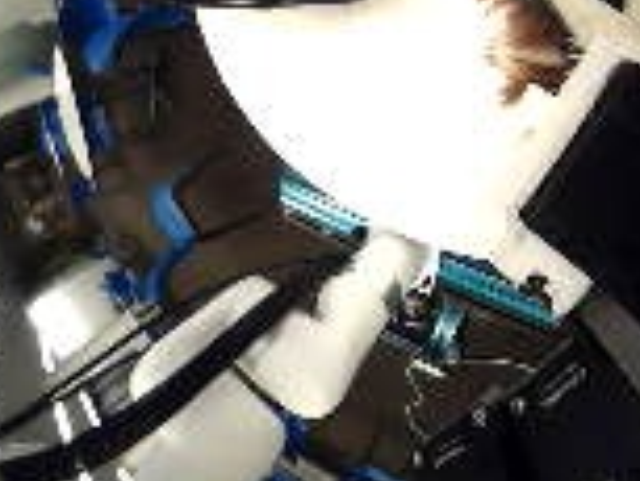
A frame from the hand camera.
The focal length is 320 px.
Q1. Which is closer: the spot at pixel <282, 227>, the spot at pixel <186, 248>? Tell me briefly.
A1. It looks like the spot at pixel <186, 248> is nearer.

Q2. Who's closer to the camera, the spot at pixel <349, 98> or the spot at pixel <353, 474>? Tell me briefly.
A2. The spot at pixel <349, 98> is in front.

Q3. Let me know the depth of the spot at pixel <257, 315>. Tell me briefly.
A3. It's 1.2 ft away.

Q4. which of the spot at pixel <152, 177> and the spot at pixel <257, 64> does the camera see from farther away
Tell me briefly.
A4. The spot at pixel <152, 177> is the more distant one.

Q5. Length of the straight line joining the spot at pixel <186, 248> and the spot at pixel <349, 98>? Tell me briefly.
A5. Somewhere around 5.8 ft.

